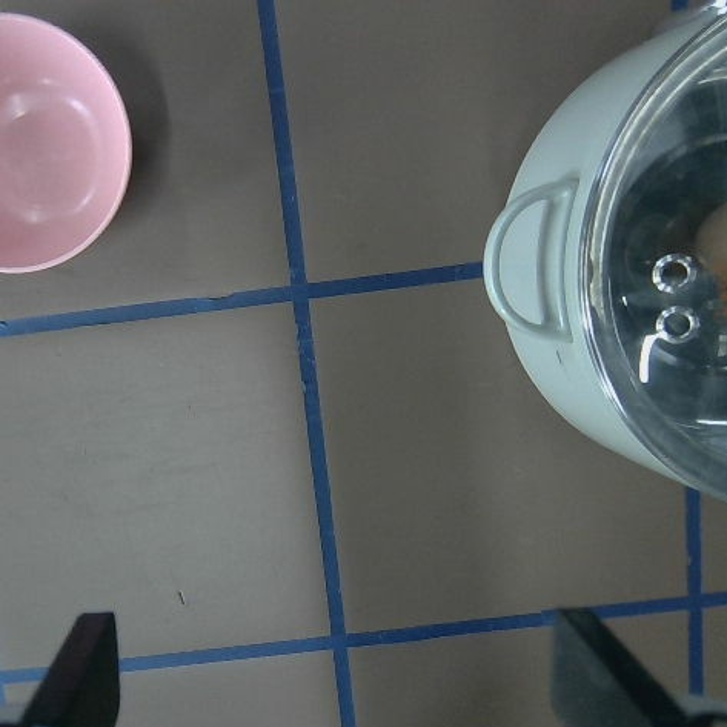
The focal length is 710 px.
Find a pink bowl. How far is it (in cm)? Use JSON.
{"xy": [5, 129], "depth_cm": 42.1}
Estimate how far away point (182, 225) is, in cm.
43.8
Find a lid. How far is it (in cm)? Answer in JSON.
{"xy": [672, 269], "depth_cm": 39.9}
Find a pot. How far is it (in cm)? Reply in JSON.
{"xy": [641, 211], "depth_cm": 39.6}
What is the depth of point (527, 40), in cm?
41.9
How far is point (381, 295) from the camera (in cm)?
44.3
